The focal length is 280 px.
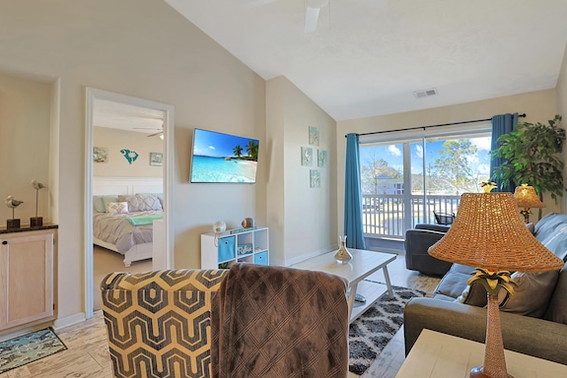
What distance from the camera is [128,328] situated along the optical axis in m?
0.91

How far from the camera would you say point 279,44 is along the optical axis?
3552 mm

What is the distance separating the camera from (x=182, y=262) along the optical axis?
3.32 meters

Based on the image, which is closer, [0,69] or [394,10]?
[0,69]

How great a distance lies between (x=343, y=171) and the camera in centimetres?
541

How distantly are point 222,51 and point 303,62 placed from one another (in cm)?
111

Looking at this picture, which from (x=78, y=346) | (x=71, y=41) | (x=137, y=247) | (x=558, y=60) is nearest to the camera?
(x=78, y=346)

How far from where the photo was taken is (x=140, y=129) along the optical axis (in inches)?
241

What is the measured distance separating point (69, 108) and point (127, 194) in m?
4.13

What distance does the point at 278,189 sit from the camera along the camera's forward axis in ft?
13.8

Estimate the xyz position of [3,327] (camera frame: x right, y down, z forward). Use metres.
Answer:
(-2.19, 1.08, 2.14)

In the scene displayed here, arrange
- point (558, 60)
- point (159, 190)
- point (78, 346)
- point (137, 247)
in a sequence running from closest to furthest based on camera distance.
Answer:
point (78, 346) → point (558, 60) → point (137, 247) → point (159, 190)

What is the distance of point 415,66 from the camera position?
3.64 m

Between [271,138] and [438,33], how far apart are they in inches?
94.4

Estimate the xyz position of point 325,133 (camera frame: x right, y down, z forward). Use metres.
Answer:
(0.78, -1.03, 5.18)

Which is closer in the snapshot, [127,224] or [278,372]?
[278,372]

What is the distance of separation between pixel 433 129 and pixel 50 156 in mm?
5054

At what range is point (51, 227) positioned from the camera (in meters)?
2.37

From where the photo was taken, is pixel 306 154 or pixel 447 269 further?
pixel 306 154

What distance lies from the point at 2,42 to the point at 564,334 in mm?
3889

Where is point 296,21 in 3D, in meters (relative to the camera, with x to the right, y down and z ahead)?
(0.14, -1.87, 3.13)

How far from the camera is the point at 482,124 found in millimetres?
4182

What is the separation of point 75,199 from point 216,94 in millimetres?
2086
